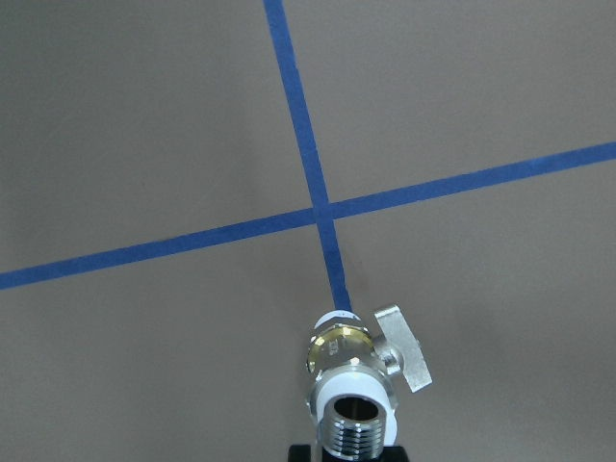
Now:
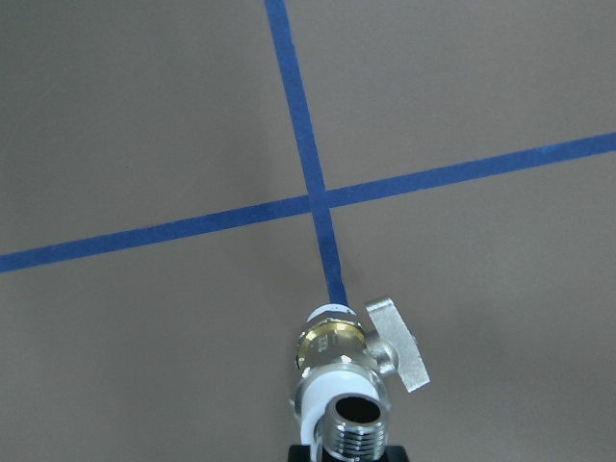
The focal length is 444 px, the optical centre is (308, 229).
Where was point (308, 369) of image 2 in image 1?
[321, 371]
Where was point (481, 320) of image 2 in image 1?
[478, 323]
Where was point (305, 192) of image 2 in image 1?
[310, 204]
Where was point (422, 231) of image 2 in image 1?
[420, 239]
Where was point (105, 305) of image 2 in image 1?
[124, 314]
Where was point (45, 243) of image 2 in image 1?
[67, 257]
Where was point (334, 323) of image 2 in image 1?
[341, 328]
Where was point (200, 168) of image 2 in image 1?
[212, 184]
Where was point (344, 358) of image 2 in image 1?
[353, 360]
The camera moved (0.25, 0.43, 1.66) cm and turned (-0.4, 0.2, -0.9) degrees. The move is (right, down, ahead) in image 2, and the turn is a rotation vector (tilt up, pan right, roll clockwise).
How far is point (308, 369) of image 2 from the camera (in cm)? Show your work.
Match in image 1: (321, 371)
Lens distortion: small
Corrected for the turn = (321, 371) rotated by (0.4, -0.2, 0.9) degrees = (317, 368)
Disparity in x = 317 - 308 = 9 px, too small to triangulate
Depth by eye: about 19.1 cm
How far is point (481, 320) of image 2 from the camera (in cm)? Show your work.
Match in image 1: (478, 323)
Lens distortion: small
Corrected for the turn = (478, 323) rotated by (0.4, -0.2, 0.9) degrees = (475, 322)
Disparity in x = 475 - 481 = -6 px, too small to triangulate
Depth by eye: about 25.6 cm
